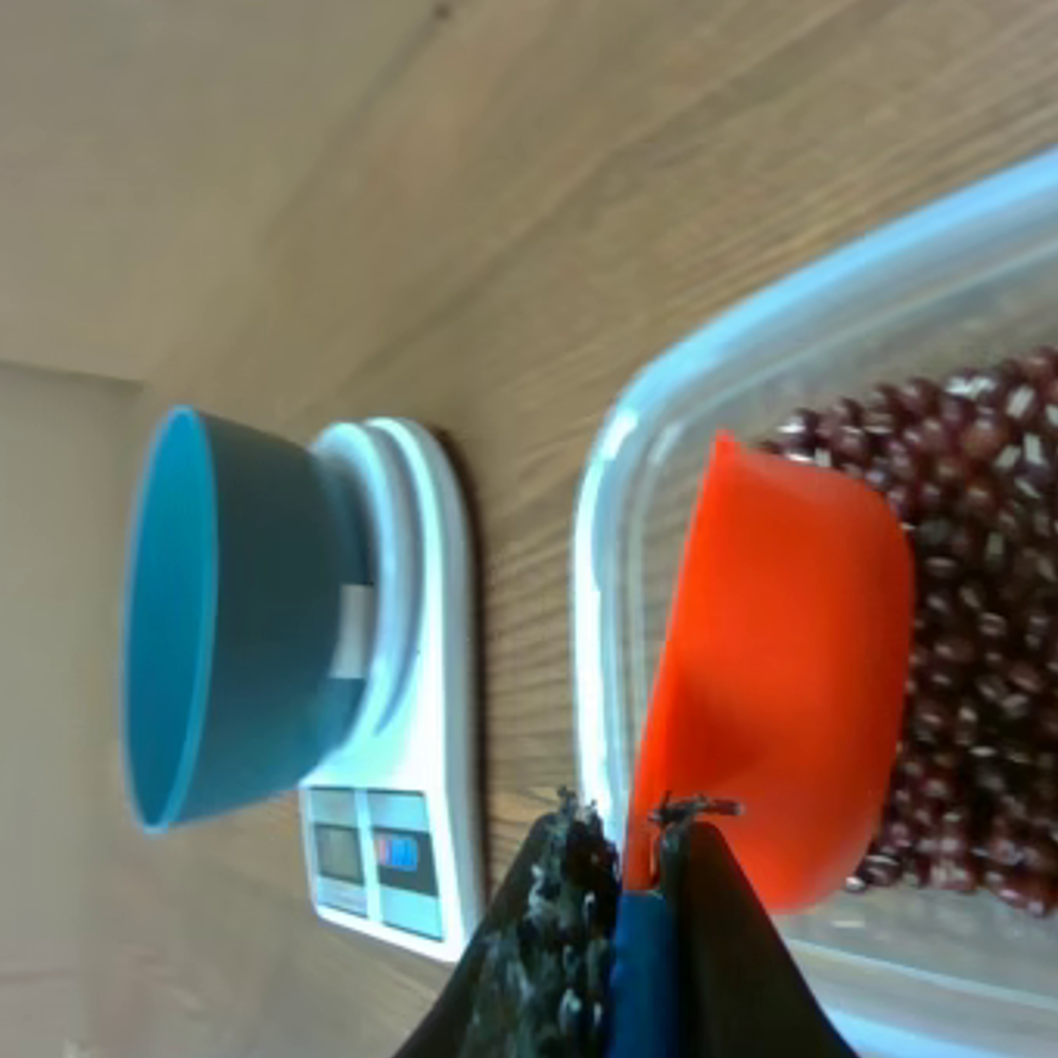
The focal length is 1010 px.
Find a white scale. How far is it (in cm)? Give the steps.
Position in the image: (393, 788)
Endpoints: (376, 418), (395, 944)
Size in the image = √((395 − 376)² + (944 − 418)²) = 526 px
True size ≈ 21.5 cm
Distance = focal length × true size / size in the image = 1010 × 21.5 / 526 = 41.3 cm
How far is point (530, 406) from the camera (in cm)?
38.7
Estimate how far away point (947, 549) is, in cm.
18.0
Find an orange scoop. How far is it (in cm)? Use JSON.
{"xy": [773, 720], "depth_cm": 11.9}
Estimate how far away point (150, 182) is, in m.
0.66
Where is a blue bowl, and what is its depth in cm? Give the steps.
Position in the image: (247, 561)
Endpoints: (235, 806), (257, 430)
Size in the image = √((257 − 235)² + (806 − 430)²) = 377 px
True size ≈ 13.9 cm
Distance = focal length × true size / size in the image = 1010 × 13.9 / 377 = 37.2 cm
